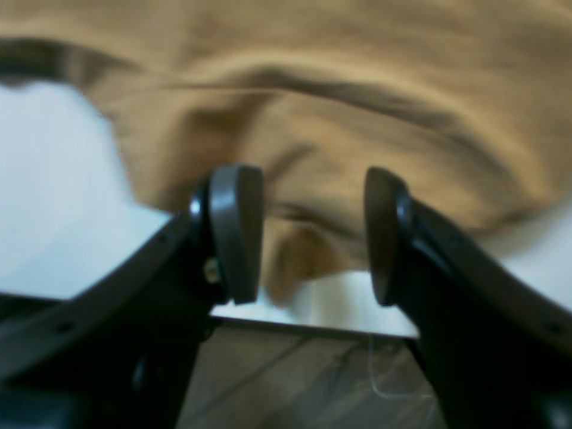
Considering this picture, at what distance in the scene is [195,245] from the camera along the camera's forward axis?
83 millimetres

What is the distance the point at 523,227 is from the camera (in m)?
0.149

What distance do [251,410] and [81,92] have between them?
1.066 metres

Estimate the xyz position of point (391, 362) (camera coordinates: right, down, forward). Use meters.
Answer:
(0.320, 0.449, 0.964)

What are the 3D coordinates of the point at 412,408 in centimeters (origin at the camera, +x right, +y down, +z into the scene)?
(40.1, 61.6, 100.1)

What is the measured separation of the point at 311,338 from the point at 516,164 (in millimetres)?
897

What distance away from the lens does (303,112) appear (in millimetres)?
122

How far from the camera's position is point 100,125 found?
13.8 centimetres

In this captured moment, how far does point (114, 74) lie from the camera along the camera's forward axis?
0.405ft

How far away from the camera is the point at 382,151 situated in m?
0.125

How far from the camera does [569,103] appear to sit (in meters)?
0.128

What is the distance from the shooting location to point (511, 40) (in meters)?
0.123

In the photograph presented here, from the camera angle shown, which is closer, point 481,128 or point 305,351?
point 481,128

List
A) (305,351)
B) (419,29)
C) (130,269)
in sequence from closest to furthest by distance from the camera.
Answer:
1. (130,269)
2. (419,29)
3. (305,351)

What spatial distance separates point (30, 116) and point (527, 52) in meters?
0.202

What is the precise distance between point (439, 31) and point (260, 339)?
929 mm

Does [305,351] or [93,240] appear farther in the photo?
[305,351]

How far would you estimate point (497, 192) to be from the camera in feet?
0.441

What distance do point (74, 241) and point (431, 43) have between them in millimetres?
172

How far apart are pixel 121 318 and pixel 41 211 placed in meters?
0.116

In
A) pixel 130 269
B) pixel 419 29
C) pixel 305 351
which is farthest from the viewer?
pixel 305 351

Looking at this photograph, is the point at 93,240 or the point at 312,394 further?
the point at 312,394

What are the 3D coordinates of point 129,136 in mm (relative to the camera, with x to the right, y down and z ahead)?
(-56, -28, 122)
